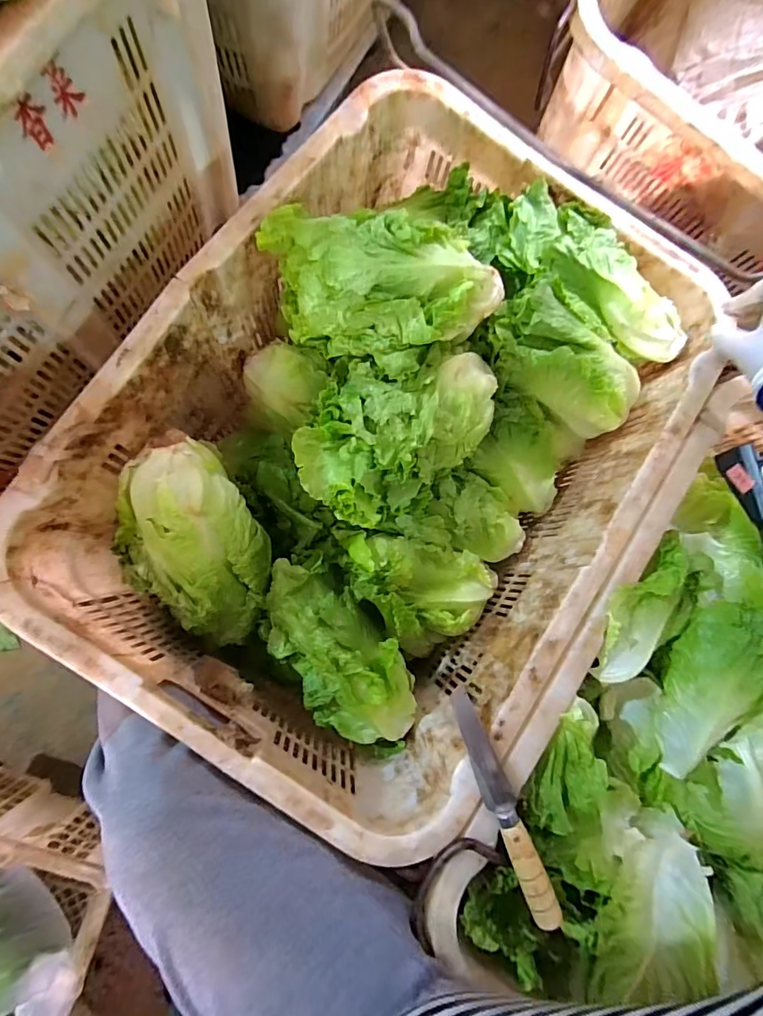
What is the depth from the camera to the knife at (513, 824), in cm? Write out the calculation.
Edge pixels: (455, 692), (555, 931)
Physical size across the view ≈ 22.4 cm
Apparent size = √((555 − 455)² + (931 − 692)²) = 259 px
Focal length ≈ 470 px
Depth = focal length × physical size ÷ apparent size = 470 × 22.4 ÷ 259 = 40.6 cm
